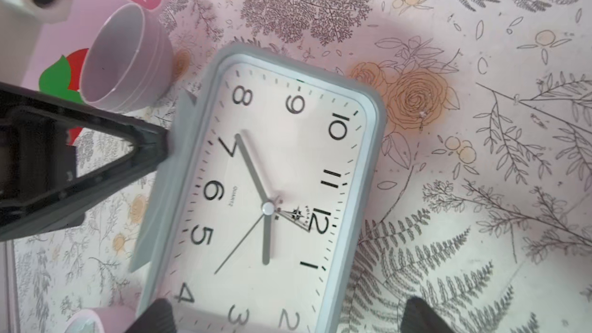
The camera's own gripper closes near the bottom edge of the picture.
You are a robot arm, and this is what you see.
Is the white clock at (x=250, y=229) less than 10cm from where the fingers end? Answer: Yes.
